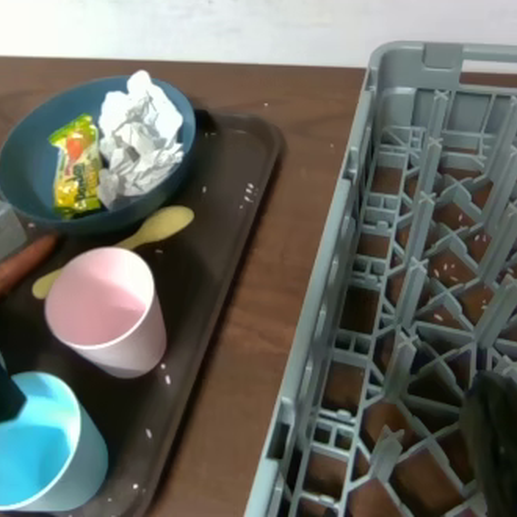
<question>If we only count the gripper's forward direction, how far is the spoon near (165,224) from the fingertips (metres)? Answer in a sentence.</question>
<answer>Along where the gripper points, the separation between its tips and the spoon near (165,224) is 0.356 m.</answer>
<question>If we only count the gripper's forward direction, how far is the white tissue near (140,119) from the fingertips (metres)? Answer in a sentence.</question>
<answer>Along where the gripper points, the separation between its tips and the white tissue near (140,119) is 0.429 m.</answer>
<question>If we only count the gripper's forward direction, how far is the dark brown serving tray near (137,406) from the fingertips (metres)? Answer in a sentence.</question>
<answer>Along where the gripper points, the separation between its tips and the dark brown serving tray near (137,406) is 0.219 m.</answer>
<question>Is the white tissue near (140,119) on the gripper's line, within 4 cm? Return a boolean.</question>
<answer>false</answer>
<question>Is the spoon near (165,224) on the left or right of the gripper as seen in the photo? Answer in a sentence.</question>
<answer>Relative to the gripper, the spoon near (165,224) is on the left.</answer>
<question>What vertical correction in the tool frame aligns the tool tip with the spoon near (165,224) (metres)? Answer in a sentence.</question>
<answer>In the gripper's frame, the vertical correction needed to align with the spoon near (165,224) is 0.116 m down.</answer>
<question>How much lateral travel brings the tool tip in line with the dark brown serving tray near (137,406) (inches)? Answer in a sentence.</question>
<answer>The lateral move that lines the hand up with the dark brown serving tray near (137,406) is 2.0 in to the left.</answer>
